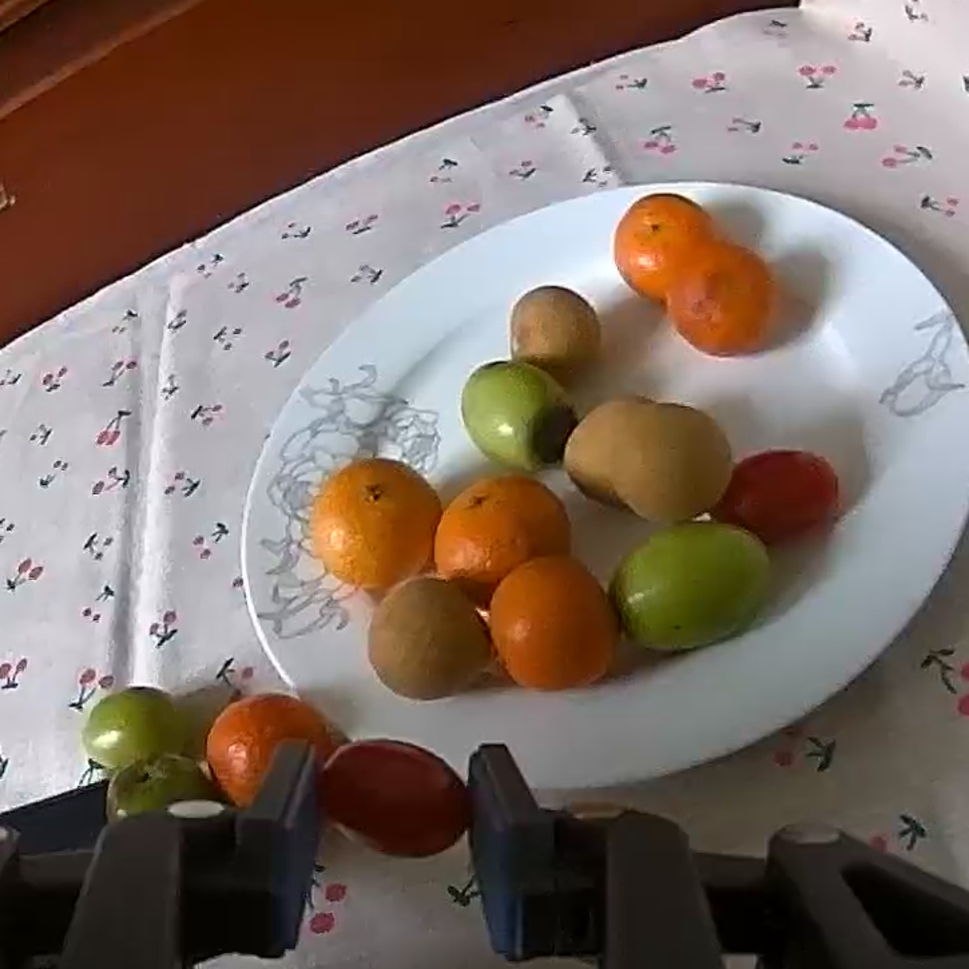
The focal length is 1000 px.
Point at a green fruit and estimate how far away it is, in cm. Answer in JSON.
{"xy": [694, 583], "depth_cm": 20.3}
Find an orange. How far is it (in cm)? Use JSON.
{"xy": [552, 620], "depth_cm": 20.8}
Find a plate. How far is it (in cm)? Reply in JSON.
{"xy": [865, 378], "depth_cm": 23.5}
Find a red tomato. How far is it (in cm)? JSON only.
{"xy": [783, 493], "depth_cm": 21.2}
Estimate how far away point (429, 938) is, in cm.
20.7
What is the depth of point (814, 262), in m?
0.26
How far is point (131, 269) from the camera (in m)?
0.45
